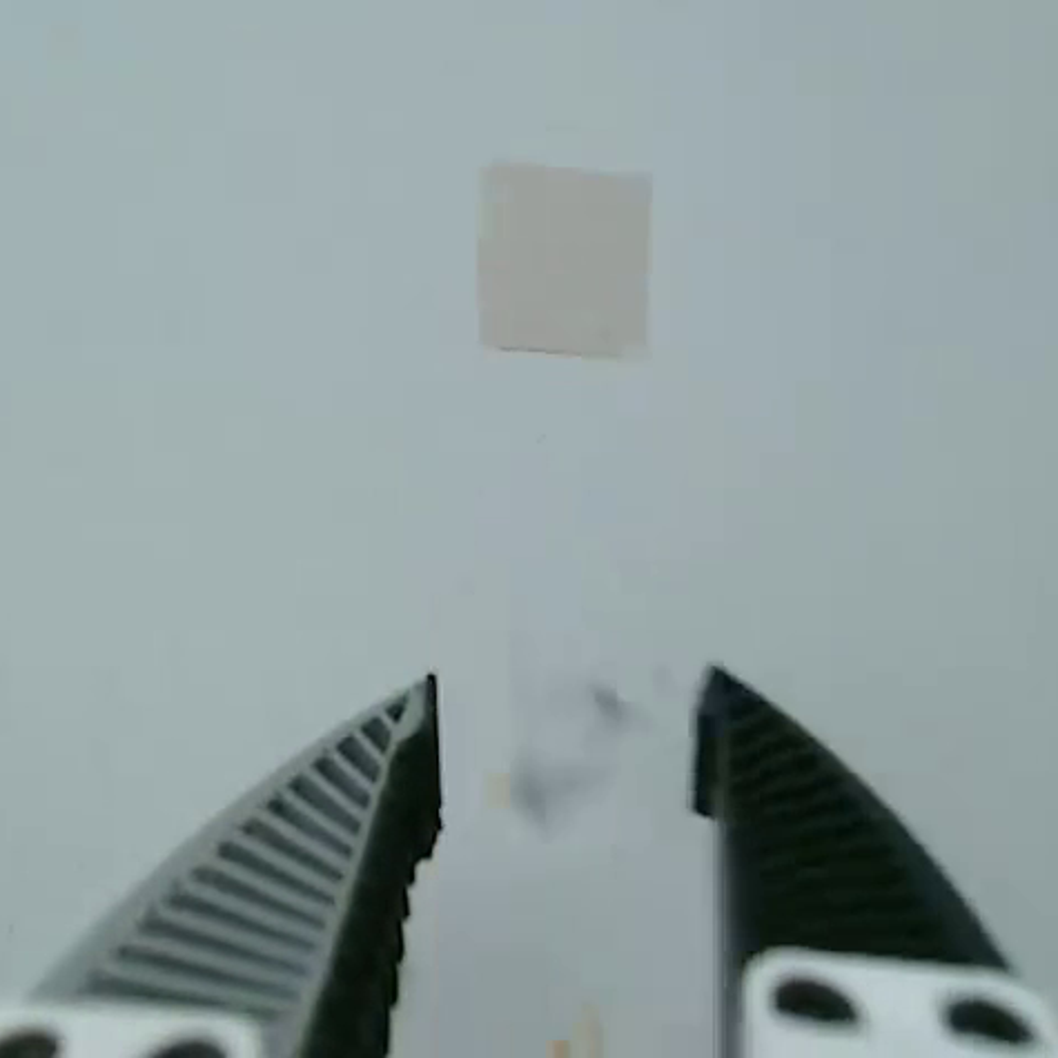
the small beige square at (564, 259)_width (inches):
2.1
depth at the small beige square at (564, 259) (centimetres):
30.1
